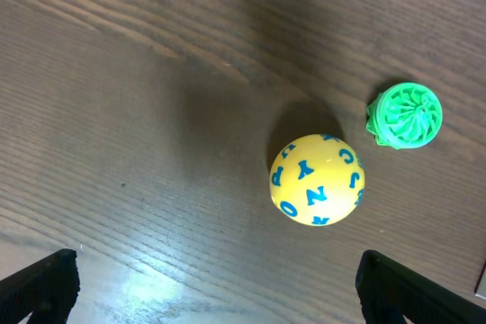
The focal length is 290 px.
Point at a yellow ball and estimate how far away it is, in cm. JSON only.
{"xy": [316, 175], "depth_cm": 18.7}
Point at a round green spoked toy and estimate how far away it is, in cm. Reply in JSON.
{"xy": [404, 112], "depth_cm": 22.8}
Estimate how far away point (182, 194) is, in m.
0.25
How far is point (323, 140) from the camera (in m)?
0.20
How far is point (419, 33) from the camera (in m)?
0.26
